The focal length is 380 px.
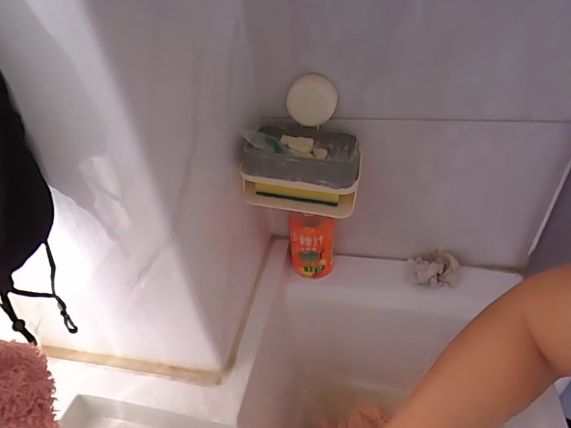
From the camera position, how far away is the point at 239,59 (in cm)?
41.3

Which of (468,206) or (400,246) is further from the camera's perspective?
(400,246)

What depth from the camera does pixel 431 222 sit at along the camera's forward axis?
51.9 cm

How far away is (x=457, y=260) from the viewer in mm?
525

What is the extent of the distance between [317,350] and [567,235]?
0.386 m

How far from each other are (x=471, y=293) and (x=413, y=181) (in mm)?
169

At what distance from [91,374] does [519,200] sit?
55.5 centimetres

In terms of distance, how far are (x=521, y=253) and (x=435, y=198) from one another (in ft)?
0.460

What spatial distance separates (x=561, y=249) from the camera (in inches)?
19.78

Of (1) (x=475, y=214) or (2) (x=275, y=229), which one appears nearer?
(1) (x=475, y=214)

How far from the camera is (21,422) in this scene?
200mm

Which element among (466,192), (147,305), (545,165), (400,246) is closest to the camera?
(147,305)

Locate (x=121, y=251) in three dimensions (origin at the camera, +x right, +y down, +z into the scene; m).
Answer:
(-0.169, 0.038, 0.395)

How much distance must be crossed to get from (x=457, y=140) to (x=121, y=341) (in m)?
0.447

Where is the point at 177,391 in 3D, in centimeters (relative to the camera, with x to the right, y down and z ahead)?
(-11.9, 19.6, 42.4)

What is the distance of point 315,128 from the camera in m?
0.433

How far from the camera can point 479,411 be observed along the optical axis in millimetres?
349

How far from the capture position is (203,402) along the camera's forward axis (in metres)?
0.415

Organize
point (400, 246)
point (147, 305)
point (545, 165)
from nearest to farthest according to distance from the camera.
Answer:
point (147, 305) → point (545, 165) → point (400, 246)

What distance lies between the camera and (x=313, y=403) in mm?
615

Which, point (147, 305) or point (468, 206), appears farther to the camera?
point (468, 206)

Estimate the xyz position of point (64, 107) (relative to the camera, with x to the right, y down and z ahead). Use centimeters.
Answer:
(-16.8, -8.1, 29.1)

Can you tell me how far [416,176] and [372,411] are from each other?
32.7cm
